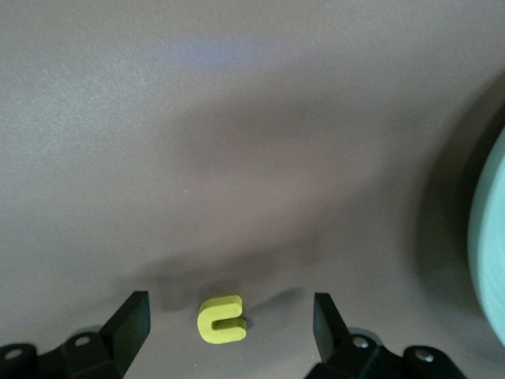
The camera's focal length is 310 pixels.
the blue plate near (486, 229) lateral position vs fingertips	4.3 in to the right.
